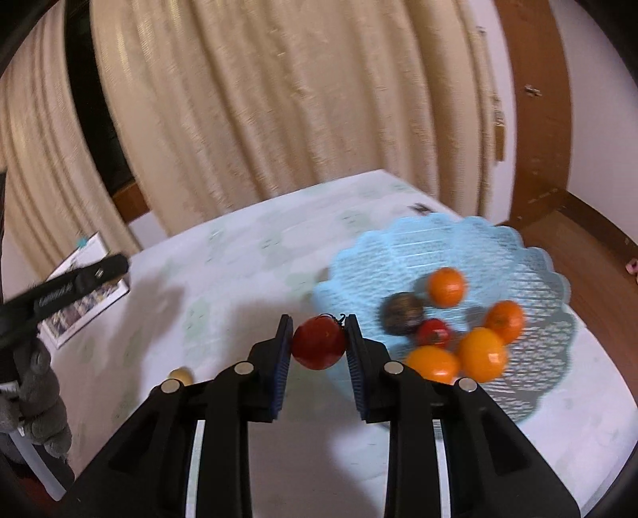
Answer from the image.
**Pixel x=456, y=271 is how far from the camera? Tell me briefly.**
Looking through the camera, pixel x=456, y=271 is about 19.5 cm away.

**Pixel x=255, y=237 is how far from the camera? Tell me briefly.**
Looking through the camera, pixel x=255, y=237 is about 41.0 cm away.

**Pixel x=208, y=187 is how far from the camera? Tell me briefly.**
Looking through the camera, pixel x=208, y=187 is about 58.1 cm away.

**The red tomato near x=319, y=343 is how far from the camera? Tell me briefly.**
Looking through the camera, the red tomato near x=319, y=343 is about 10.7 cm away.

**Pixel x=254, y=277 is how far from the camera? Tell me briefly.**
Looking through the camera, pixel x=254, y=277 is about 32.3 cm away.

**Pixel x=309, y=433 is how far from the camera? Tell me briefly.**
Looking through the camera, pixel x=309, y=433 is about 15.3 cm away.

